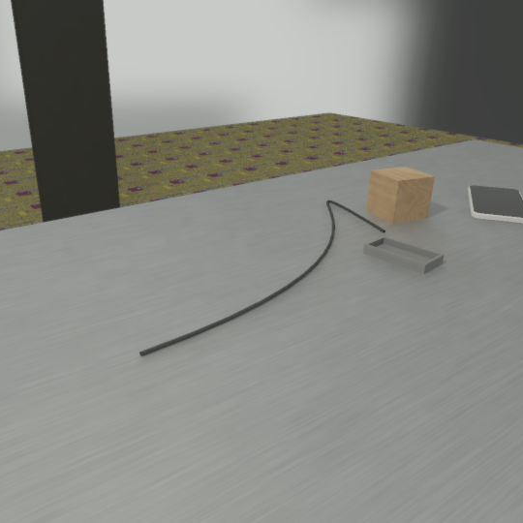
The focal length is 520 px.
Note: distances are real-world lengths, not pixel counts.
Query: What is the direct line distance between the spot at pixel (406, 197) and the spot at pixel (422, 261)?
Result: 5 in
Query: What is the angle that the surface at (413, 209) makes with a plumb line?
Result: 0°
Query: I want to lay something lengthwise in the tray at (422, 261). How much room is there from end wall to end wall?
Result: 3 in
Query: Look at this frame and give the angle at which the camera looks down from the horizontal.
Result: 24°
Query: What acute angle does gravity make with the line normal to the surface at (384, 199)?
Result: 90°
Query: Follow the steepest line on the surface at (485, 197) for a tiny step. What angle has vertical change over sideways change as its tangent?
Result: 0°
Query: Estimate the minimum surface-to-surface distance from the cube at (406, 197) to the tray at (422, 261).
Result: 3 in
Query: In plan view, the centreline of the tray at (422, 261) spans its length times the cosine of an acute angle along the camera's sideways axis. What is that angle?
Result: 44°
